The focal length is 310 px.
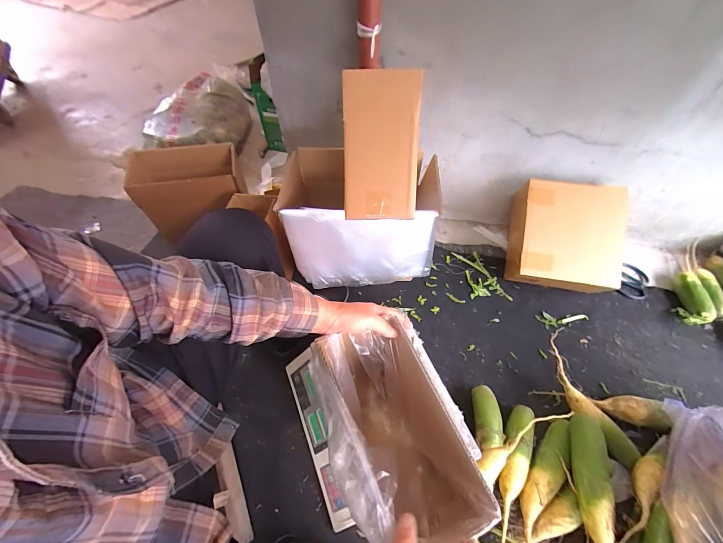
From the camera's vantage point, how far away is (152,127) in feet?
3.920

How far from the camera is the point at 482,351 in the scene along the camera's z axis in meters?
0.790

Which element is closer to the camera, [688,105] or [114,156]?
[688,105]

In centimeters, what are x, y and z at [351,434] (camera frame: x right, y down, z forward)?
(-1.2, 19.6, 37.0)

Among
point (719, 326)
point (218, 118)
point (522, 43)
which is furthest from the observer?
point (218, 118)

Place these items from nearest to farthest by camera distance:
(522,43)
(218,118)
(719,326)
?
(522,43) < (719,326) < (218,118)

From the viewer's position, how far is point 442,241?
3.300 feet

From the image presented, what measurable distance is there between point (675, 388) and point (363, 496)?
2.849 feet

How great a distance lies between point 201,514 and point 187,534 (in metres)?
0.020

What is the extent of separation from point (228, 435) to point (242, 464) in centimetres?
28.2

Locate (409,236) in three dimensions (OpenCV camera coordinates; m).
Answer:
(0.107, -0.076, 0.680)

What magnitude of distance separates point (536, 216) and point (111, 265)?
91.2 cm

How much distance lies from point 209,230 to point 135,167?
0.629 m

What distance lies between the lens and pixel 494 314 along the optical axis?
2.776 feet

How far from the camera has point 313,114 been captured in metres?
0.879

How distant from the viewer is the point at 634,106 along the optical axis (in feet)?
2.462

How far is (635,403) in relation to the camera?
682mm

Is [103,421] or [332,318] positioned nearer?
[103,421]

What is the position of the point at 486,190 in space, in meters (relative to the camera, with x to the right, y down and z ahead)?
(0.392, -0.255, 0.967)

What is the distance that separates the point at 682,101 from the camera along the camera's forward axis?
2.365 ft

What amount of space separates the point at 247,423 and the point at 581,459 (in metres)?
0.675

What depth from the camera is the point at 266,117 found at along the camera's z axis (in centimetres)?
118.2

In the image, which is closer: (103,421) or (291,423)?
(103,421)
